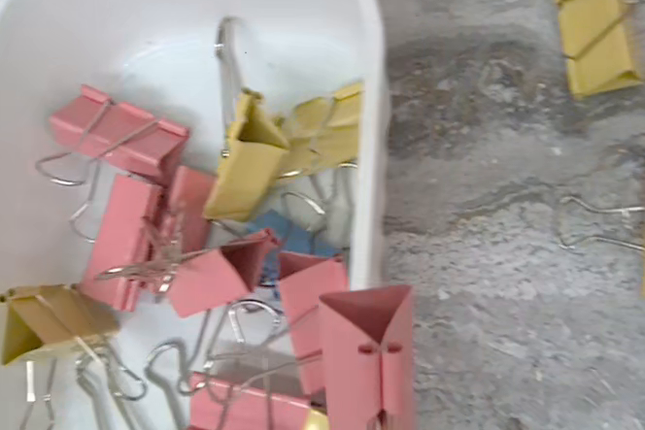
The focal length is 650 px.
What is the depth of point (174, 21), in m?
0.29
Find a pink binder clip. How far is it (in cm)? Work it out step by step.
Location: (99, 126)
Endpoints: (60, 109), (178, 160)
Size in pixels = sqrt((178 - 60)**2 + (160 - 109)**2) = 129 px
True size ~ 5.4 cm
Distance = focal length * true size / size in pixels = 650 * 5.4 / 129 = 27.2 cm
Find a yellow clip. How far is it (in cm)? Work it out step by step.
Location: (254, 138)
Endpoints: (233, 221), (265, 115)
Size in pixels = sqrt((265 - 233)**2 + (221 - 115)**2) = 111 px
True size ~ 4.5 cm
Distance = focal length * true size / size in pixels = 650 * 4.5 / 111 = 26.4 cm
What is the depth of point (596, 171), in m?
0.26
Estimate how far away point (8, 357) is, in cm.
24.4
